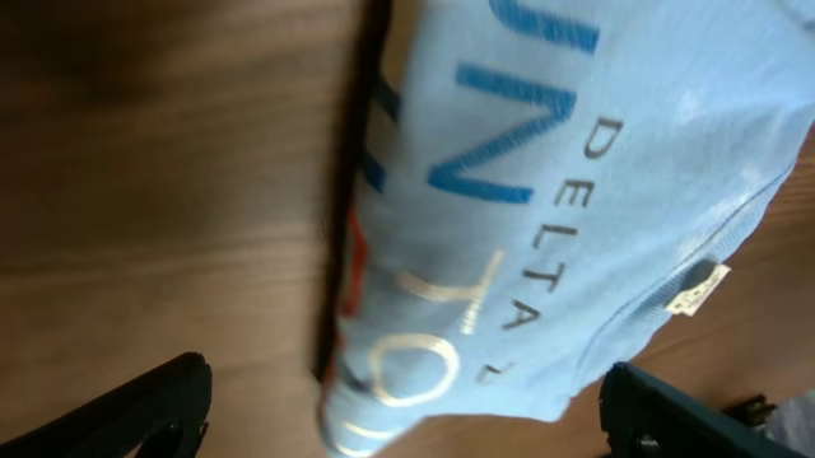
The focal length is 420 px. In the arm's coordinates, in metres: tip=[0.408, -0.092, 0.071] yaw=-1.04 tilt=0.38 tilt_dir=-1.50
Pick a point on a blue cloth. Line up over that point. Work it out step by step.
Blue cloth: pixel (590, 125)
Where the gripper would land: (357, 257)
Offset right in the picture ≈ 0.062 m
Offset up in the picture ≈ 0.041 m
Picture right, in the arm's axes = (cos(yaw), sin(yaw)) = (cos(-1.04), sin(-1.04)) = (0.506, -0.862)
Picture up, in the arm's axes = (-sin(yaw), cos(yaw)) = (0.862, 0.506)
Move = offset right * picture right + offset up * picture up = 0.062 * (0.506, -0.862) + 0.041 * (0.862, 0.506) = (0.067, -0.033) m
Goal = tip + move = (0.408, -0.092) + (0.067, -0.033) = (0.475, -0.125) m
Length of the move = sqrt(0.067^2 + (-0.033)^2) = 0.075 m
Lined up before moving (within 0.02 m)? 0.075 >= 0.02, so no
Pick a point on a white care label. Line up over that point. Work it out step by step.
White care label: pixel (692, 298)
Where the gripper would land: (357, 257)
Offset right in the picture ≈ 0.133 m
Offset up in the picture ≈ -0.039 m
Picture right, in the arm's axes = (cos(yaw), sin(yaw)) = (cos(-1.04), sin(-1.04)) = (0.506, -0.862)
Picture up, in the arm's axes = (-sin(yaw), cos(yaw)) = (0.862, 0.506)
Move = offset right * picture right + offset up * picture up = 0.133 * (0.506, -0.862) + (-0.039) * (0.862, 0.506) = (0.034, -0.134) m
Goal = tip + move = (0.408, -0.092) + (0.034, -0.134) = (0.442, -0.226) m
Length of the move = sqrt(0.034^2 + (-0.134)^2) = 0.138 m
Lined up before moving (within 0.02 m)? 0.138 >= 0.02, so no
